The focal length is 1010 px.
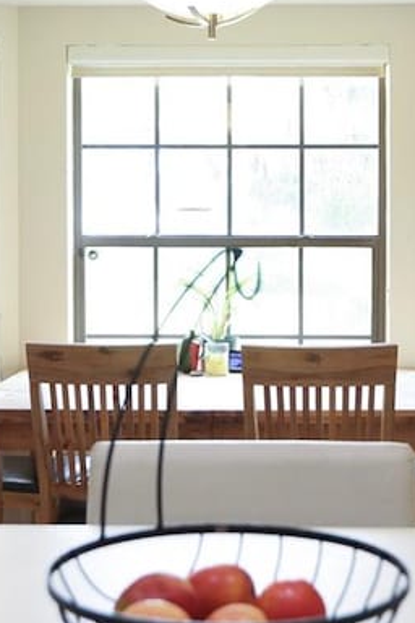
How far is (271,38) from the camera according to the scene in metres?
3.81

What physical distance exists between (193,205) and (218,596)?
3.09m

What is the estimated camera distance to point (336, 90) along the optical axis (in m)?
3.89

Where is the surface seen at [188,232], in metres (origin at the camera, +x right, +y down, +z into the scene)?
(-0.07, -0.32, 4.00)

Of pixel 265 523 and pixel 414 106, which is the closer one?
pixel 265 523

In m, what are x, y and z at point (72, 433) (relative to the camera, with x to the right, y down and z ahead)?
(-0.35, 0.32, 2.66)

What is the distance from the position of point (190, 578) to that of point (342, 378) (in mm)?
1525

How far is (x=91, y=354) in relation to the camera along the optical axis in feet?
8.42

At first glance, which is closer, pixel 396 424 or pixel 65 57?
pixel 396 424

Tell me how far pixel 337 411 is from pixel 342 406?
0.25ft

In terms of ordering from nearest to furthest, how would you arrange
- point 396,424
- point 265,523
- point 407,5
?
1. point 265,523
2. point 396,424
3. point 407,5

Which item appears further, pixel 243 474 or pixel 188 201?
pixel 188 201

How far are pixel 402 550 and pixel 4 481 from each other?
71.5 inches

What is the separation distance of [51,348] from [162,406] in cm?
37

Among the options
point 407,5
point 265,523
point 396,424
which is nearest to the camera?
point 265,523

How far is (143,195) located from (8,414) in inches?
57.2

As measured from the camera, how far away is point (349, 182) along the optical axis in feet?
12.9

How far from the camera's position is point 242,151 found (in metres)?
3.95

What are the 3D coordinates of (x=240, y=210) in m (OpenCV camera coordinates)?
(0.13, -0.40, 3.97)

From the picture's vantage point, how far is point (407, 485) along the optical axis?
5.38 ft

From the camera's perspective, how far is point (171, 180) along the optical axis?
13.1 ft

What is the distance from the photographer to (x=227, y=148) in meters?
3.96

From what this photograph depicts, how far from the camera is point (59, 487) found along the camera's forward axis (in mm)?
2690
